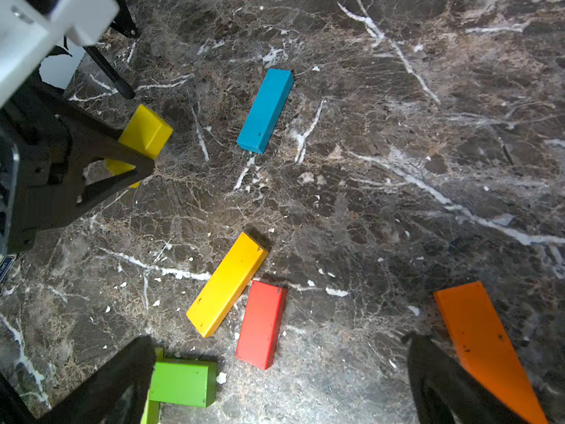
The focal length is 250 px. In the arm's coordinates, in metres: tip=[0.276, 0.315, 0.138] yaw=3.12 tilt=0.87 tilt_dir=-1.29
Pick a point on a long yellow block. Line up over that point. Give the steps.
Long yellow block: at (240, 263)
Spot straight below the gripper: (329, 326)
Offset right in the picture ≈ -0.074 m
Offset up in the picture ≈ 0.047 m
Picture right, in the arm's axes = (cos(yaw), sin(yaw)) = (cos(3.12), sin(3.12)) = (-1.000, 0.022)
Picture up, in the arm's axes = (-sin(yaw), cos(yaw)) = (-0.022, -1.000)
Move = offset right * picture right + offset up * picture up = -0.074 * (-1.000, 0.022) + 0.047 * (-0.022, -1.000) = (0.073, -0.049) m
New position = tip + move = (0.276, 0.315) + (0.073, -0.049) = (0.349, 0.266) m
Length of the move = sqrt(0.073^2 + (-0.049)^2) = 0.088 m
Already lined up (within 0.02 m)? 0.088 >= 0.02, so no
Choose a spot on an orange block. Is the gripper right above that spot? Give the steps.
Orange block: at (483, 345)
Spot straight below the gripper: (329, 326)
Offset right in the picture ≈ 0.100 m
Offset up in the picture ≈ -0.006 m
Picture right, in the arm's axes = (cos(yaw), sin(yaw)) = (cos(3.12), sin(3.12)) = (-1.000, 0.022)
Picture up, in the arm's axes = (-sin(yaw), cos(yaw)) = (-0.022, -1.000)
Move = offset right * picture right + offset up * picture up = 0.100 * (-1.000, 0.022) + (-0.006) * (-0.022, -1.000) = (-0.100, 0.008) m
New position = tip + move = (0.276, 0.315) + (-0.100, 0.008) = (0.176, 0.323) m
Length of the move = sqrt((-0.100)^2 + 0.008^2) = 0.100 m
Lined up (within 0.02 m)? 0.100 >= 0.02, so no
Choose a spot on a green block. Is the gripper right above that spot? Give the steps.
Green block: at (183, 384)
Spot straight below the gripper: (329, 326)
Offset right in the picture ≈ -0.126 m
Offset up in the picture ≈ -0.047 m
Picture right, in the arm's axes = (cos(yaw), sin(yaw)) = (cos(3.12), sin(3.12)) = (-1.000, 0.022)
Picture up, in the arm's axes = (-sin(yaw), cos(yaw)) = (-0.022, -1.000)
Move = offset right * picture right + offset up * picture up = -0.126 * (-1.000, 0.022) + (-0.047) * (-0.022, -1.000) = (0.127, 0.044) m
New position = tip + move = (0.276, 0.315) + (0.127, 0.044) = (0.403, 0.359) m
Length of the move = sqrt(0.127^2 + 0.044^2) = 0.134 m
Lined up (within 0.02 m)? 0.134 >= 0.02, so no
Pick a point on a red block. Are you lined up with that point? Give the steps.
Red block: at (266, 301)
Spot straight below the gripper: (329, 326)
Offset right in the picture ≈ -0.049 m
Offset up in the picture ≈ 0.018 m
Picture right, in the arm's axes = (cos(yaw), sin(yaw)) = (cos(3.12), sin(3.12)) = (-1.000, 0.022)
Picture up, in the arm's axes = (-sin(yaw), cos(yaw)) = (-0.022, -1.000)
Move = offset right * picture right + offset up * picture up = -0.049 * (-1.000, 0.022) + 0.018 * (-0.022, -1.000) = (0.049, -0.019) m
New position = tip + move = (0.276, 0.315) + (0.049, -0.019) = (0.325, 0.296) m
Length of the move = sqrt(0.049^2 + (-0.019)^2) = 0.053 m
Lined up (within 0.02 m)? 0.053 >= 0.02, so no
